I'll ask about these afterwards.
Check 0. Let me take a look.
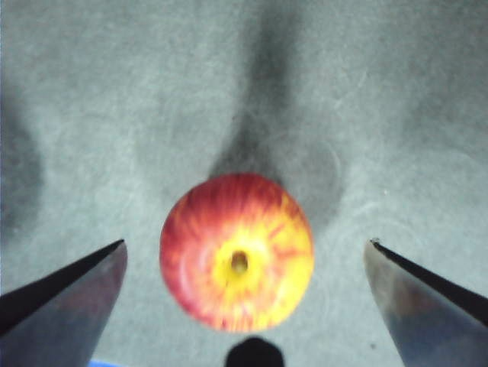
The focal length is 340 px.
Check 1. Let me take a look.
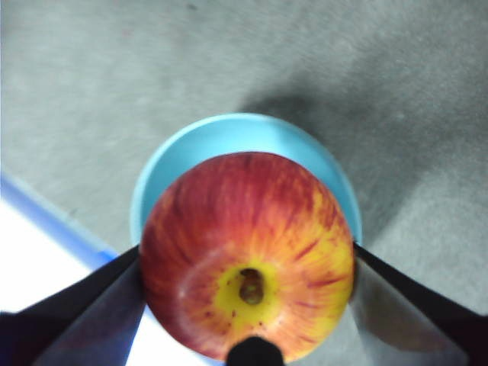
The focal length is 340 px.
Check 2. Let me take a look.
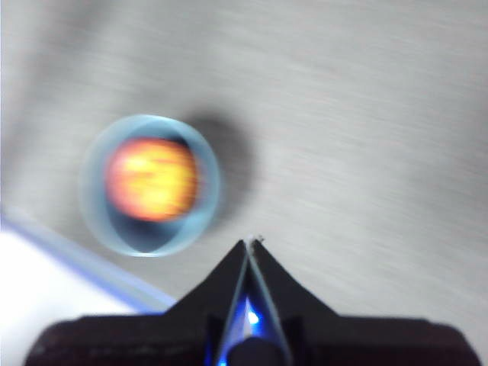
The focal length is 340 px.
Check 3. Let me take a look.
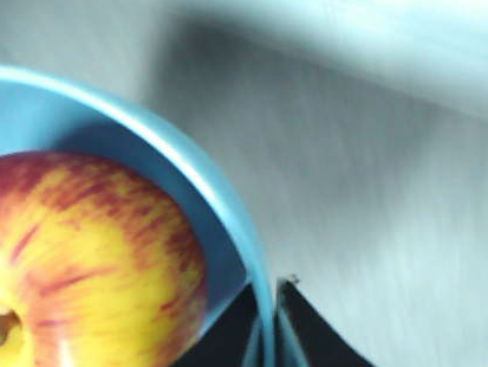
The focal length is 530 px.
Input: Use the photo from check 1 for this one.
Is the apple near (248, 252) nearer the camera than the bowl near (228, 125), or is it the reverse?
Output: The apple is closer.
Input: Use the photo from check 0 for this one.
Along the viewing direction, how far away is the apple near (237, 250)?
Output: I'd estimate 15.1 cm.
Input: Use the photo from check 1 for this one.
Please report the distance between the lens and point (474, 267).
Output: Roughly 20.3 cm.
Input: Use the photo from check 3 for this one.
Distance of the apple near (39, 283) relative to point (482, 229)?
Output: About 15.9 cm apart.
